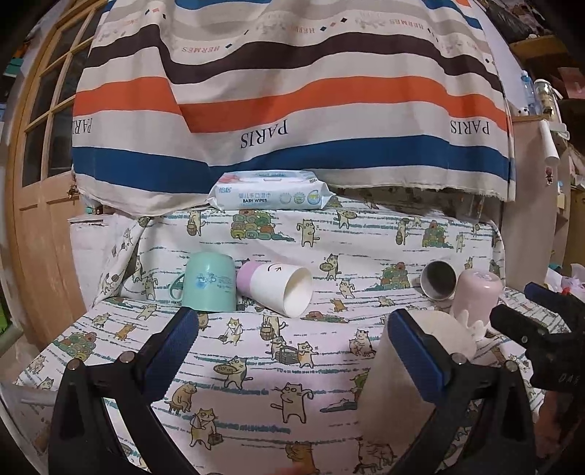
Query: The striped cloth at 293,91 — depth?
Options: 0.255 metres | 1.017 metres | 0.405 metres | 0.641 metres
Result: 0.405 metres
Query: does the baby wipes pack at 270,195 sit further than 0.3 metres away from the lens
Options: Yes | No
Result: Yes
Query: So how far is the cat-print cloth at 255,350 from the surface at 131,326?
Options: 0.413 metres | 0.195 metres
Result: 0.195 metres
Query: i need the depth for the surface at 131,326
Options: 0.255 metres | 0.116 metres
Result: 0.255 metres
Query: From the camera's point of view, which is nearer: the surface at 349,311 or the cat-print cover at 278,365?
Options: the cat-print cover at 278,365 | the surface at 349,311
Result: the cat-print cover at 278,365
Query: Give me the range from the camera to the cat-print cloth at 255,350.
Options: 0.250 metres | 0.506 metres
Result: 0.250 metres
